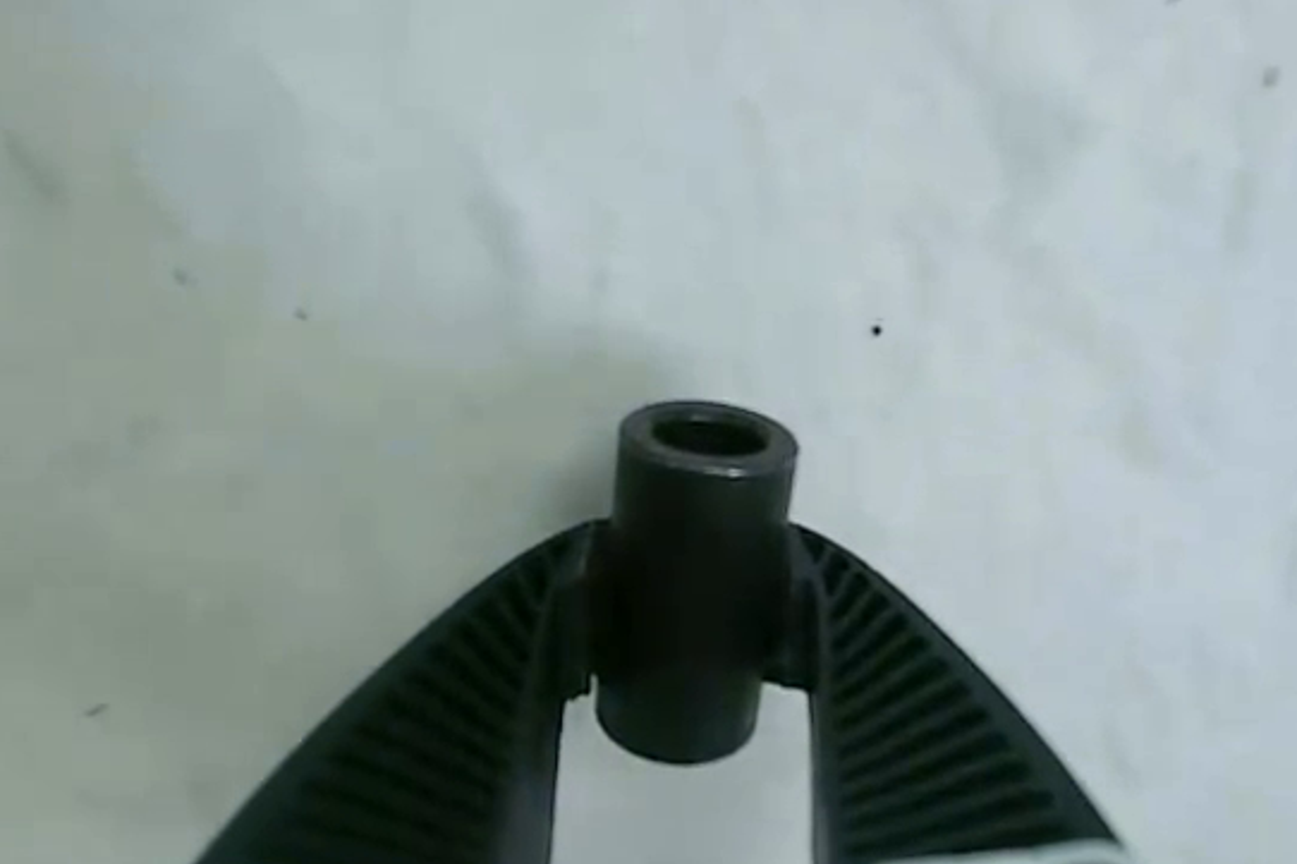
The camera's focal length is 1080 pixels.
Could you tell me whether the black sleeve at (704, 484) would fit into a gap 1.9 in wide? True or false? true
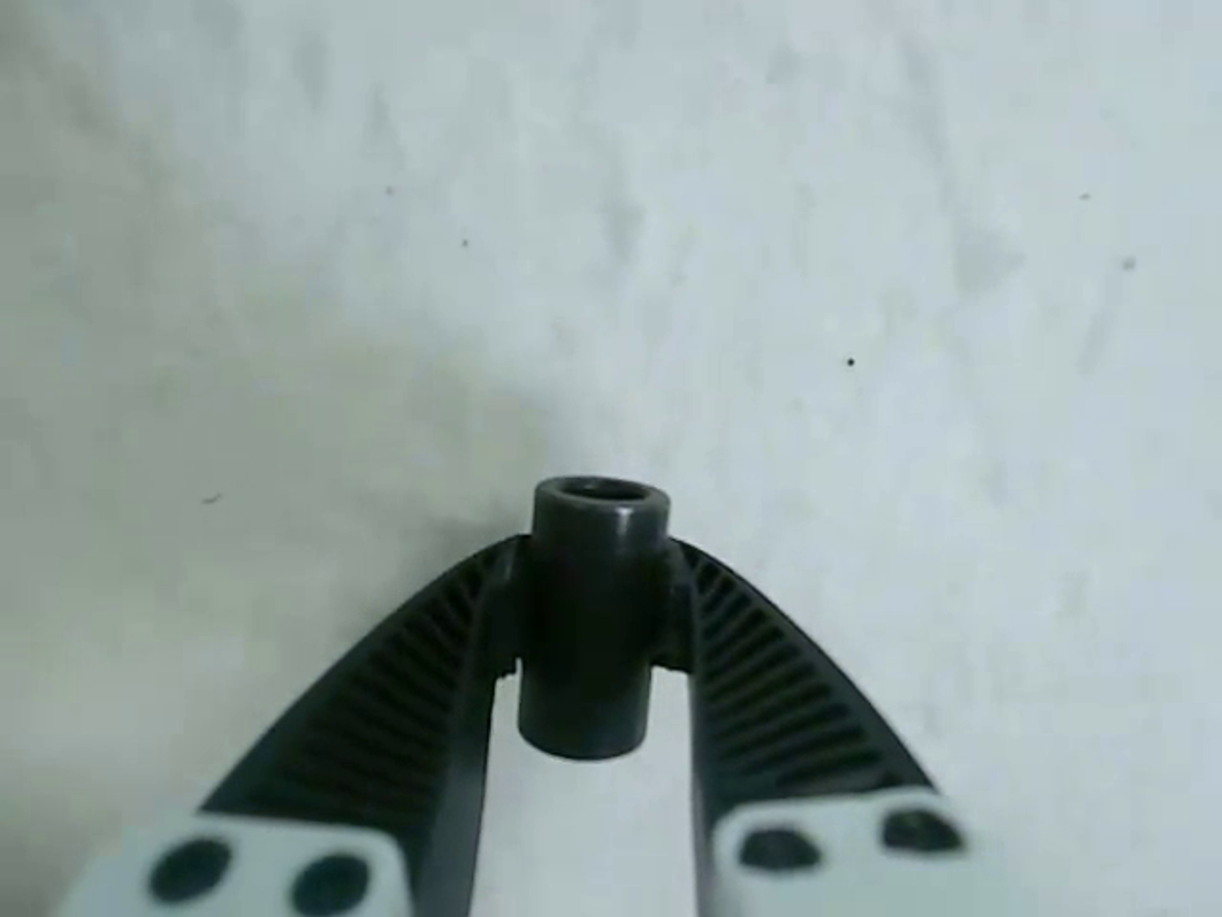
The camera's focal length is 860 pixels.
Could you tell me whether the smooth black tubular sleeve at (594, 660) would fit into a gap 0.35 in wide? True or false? false
